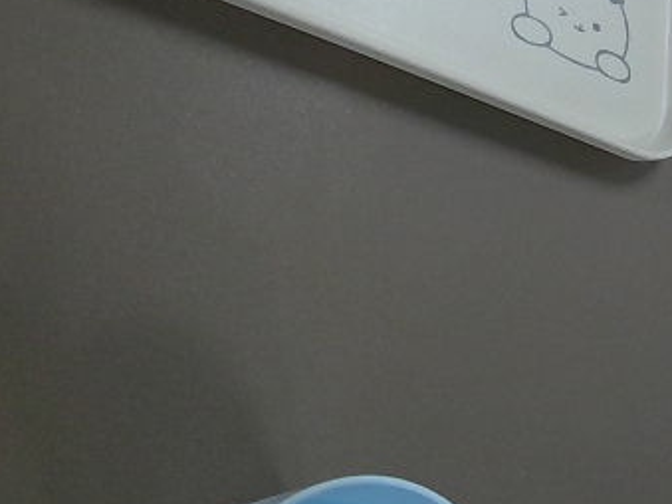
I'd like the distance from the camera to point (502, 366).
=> approximately 0.312 meters
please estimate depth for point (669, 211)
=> approximately 0.361 meters
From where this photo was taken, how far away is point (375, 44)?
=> approximately 0.305 meters
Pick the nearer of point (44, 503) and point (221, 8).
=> point (44, 503)
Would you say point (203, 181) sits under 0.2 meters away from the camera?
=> no
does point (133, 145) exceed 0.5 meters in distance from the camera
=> no
